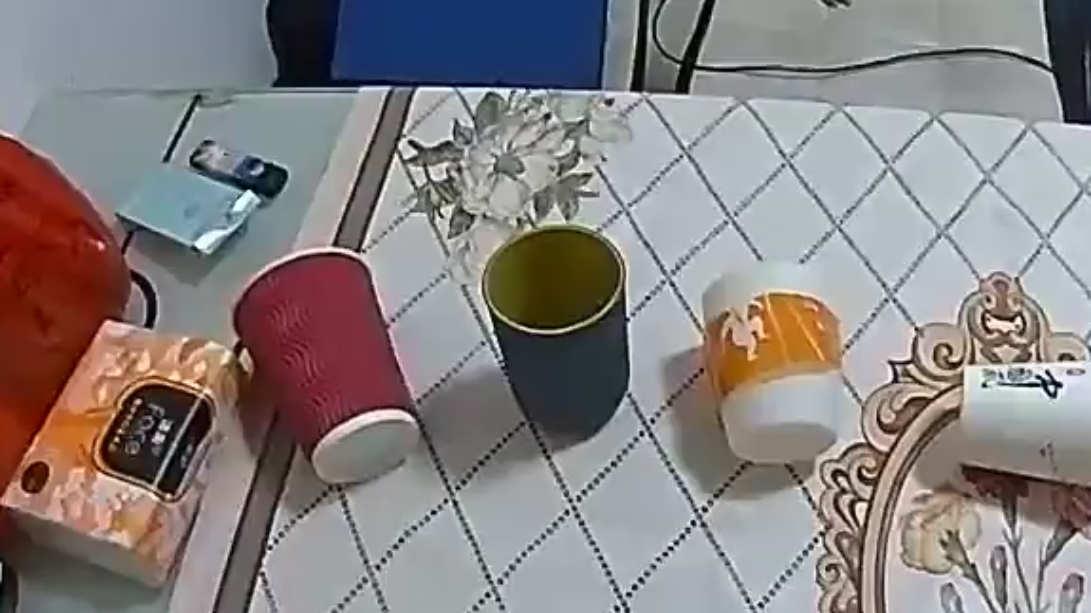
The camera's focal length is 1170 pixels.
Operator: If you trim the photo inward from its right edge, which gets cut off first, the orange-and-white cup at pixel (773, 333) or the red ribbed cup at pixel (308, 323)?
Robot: The orange-and-white cup.
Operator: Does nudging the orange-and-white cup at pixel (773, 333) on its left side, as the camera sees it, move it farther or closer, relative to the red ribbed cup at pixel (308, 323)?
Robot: Farther.
